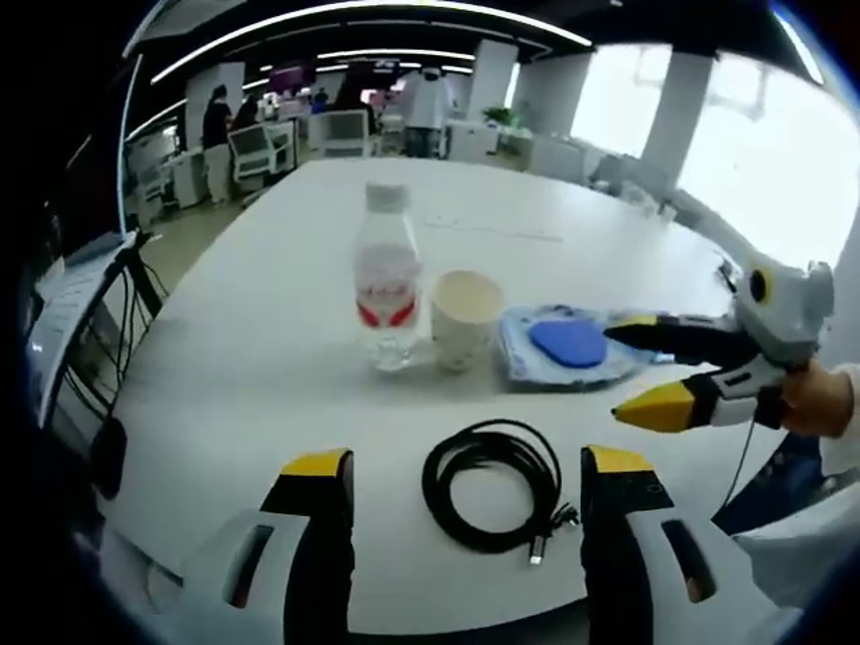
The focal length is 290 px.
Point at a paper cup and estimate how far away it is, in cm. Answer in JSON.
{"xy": [466, 298], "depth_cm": 24.7}
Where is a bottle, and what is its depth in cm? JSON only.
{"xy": [386, 268], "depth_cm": 19.0}
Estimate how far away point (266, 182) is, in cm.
204.8
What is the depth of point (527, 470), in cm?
21.3
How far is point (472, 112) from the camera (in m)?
4.035
